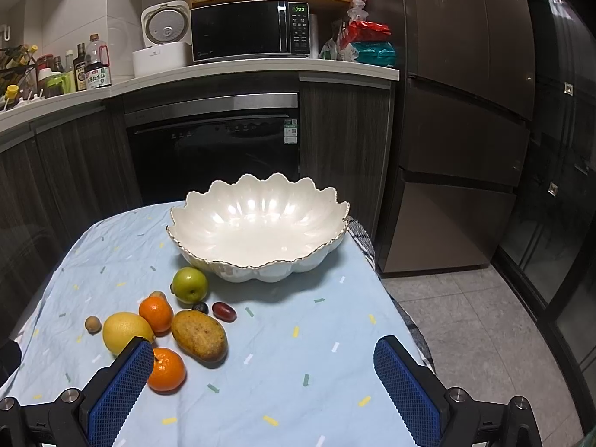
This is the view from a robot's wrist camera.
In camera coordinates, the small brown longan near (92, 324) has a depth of 11.7in.
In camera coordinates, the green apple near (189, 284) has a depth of 13.0in.
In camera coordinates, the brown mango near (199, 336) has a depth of 10.6in.
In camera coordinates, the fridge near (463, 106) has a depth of 24.0in.
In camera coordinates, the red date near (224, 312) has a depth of 12.6in.
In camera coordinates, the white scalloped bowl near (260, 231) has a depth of 18.5in.
